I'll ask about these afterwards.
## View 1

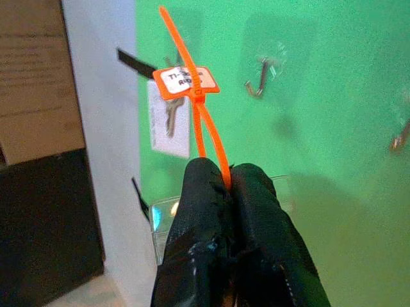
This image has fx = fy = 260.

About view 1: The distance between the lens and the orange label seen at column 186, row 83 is 12.8 cm.
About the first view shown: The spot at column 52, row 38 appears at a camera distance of 54.5 cm.
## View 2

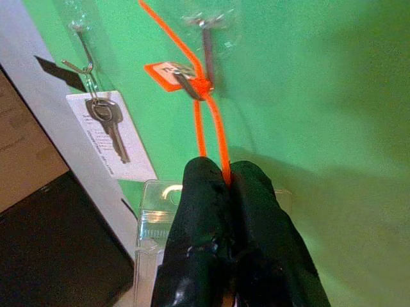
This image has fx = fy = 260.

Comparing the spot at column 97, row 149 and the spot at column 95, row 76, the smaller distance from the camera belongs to the spot at column 95, row 76.
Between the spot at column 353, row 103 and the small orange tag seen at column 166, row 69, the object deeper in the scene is the small orange tag seen at column 166, row 69.
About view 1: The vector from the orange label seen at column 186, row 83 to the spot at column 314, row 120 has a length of 10.5 cm.
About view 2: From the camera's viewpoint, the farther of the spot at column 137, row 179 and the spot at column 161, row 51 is the spot at column 137, row 179.
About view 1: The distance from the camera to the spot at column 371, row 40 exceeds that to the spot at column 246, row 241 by 8.5 cm.
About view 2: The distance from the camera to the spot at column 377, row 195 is 9.4 cm.
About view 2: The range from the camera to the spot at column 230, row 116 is 11.9 cm.
